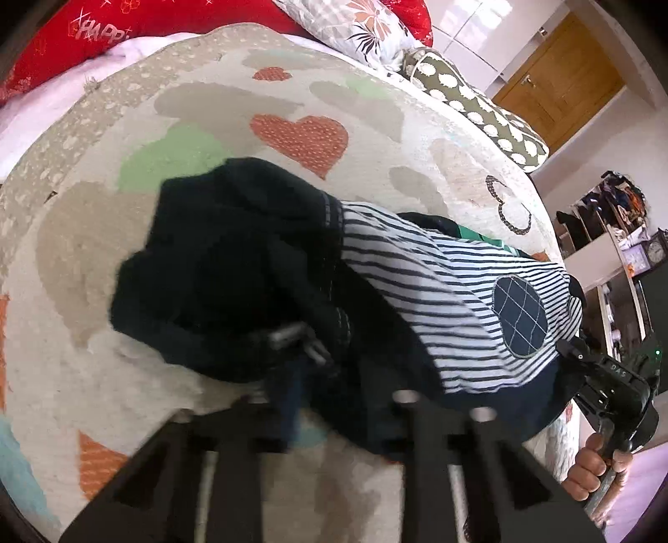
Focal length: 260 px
Out of the point at <277, 102> and the point at <377, 253>, closest to the camera is the point at <377, 253>.
The distance from the camera to the point at <494, 305> is 18.7 cm.
The estimated depth of the point at <230, 249> from the camera is 10.4 cm.
distance from the point at <494, 305> to the point at <534, 294> is roughly 8.9 cm
